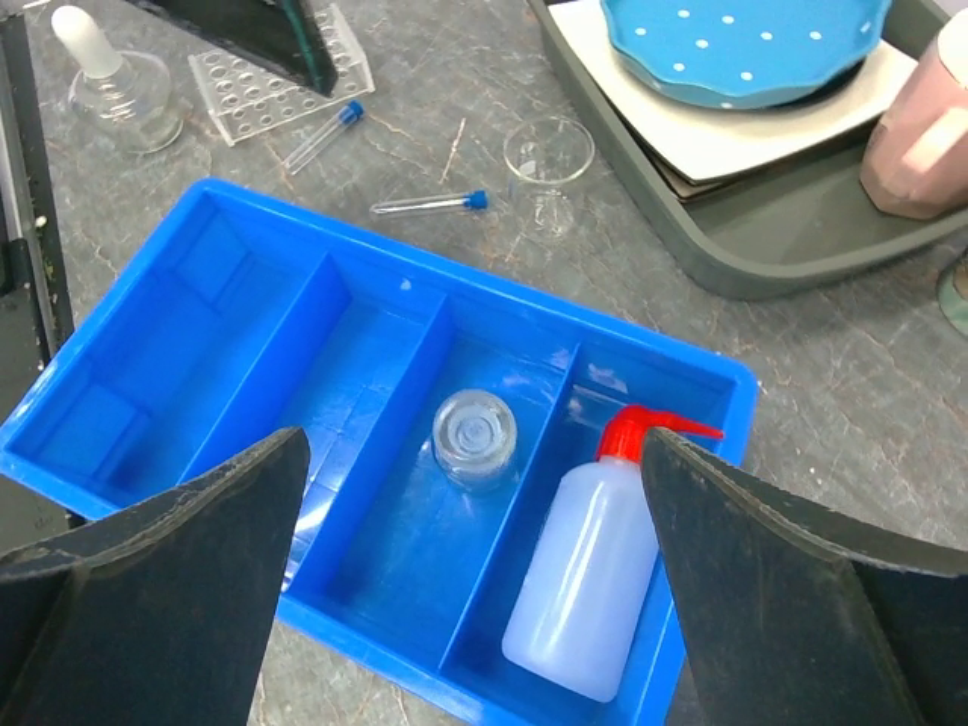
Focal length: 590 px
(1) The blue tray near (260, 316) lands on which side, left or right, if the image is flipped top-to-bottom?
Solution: Left
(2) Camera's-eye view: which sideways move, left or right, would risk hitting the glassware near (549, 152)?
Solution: Right
